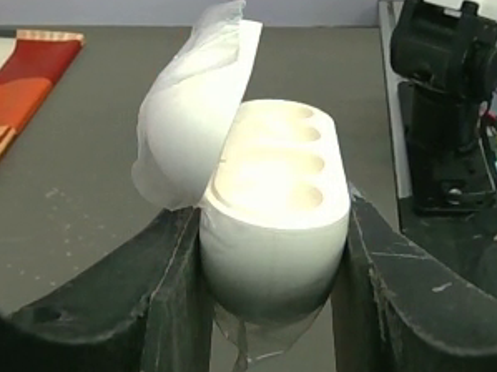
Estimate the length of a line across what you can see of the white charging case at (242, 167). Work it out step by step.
Real span ≈ 4.0 cm
Opposite edges: (178, 82), (331, 285)
Span in pixels = √((331 - 178)² + (285 - 82)²) = 254 px
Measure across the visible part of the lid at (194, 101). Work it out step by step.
Real span ≈ 1.4 cm
Opposite edges: (154, 86), (235, 116)
Span in pixels = √((235 - 154)² + (116 - 86)²) = 86 px
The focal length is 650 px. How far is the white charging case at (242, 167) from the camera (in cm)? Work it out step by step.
Distance from the camera = focal length × real span / span in pixels = 650 × 4.0 / 254 = 10.2 cm
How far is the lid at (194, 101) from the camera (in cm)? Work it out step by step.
Distance from the camera = focal length × real span / span in pixels = 650 × 1.4 / 86 = 10.6 cm
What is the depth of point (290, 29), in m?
0.833
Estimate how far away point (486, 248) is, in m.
0.512
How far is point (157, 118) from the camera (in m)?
0.101
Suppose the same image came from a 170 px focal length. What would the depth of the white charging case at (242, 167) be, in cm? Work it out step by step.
Distance from the camera = focal length × real span / span in pixels = 170 × 4.0 / 254 = 2.7 cm
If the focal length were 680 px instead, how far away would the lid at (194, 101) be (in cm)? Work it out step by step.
Distance from the camera = focal length × real span / span in pixels = 680 × 1.4 / 86 = 11.1 cm
